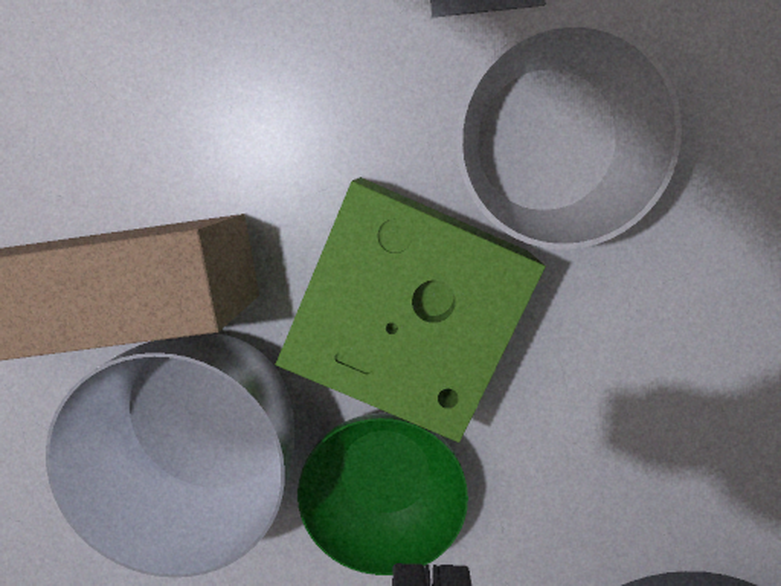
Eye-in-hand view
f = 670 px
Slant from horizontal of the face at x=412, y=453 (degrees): 1°
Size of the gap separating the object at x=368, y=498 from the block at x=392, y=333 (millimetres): 9 millimeters
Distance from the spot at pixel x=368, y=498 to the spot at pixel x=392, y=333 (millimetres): 145 millimeters
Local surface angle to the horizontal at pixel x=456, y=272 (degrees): 0°
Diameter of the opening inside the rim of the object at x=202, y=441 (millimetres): 128 millimeters
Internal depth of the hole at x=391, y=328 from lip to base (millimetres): 12 millimeters
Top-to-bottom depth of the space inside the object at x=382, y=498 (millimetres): 36 millimeters
